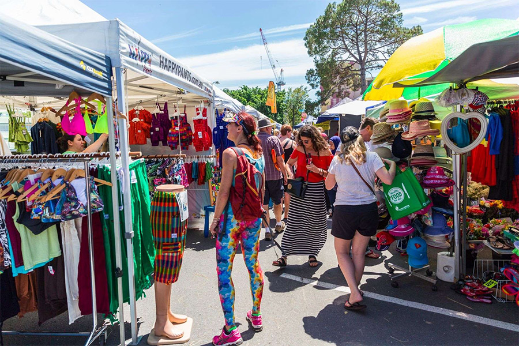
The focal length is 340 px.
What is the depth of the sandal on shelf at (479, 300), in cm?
345.3
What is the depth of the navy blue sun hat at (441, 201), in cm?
388.3
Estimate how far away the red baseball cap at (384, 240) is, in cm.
398.0
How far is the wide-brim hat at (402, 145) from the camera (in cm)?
388.7
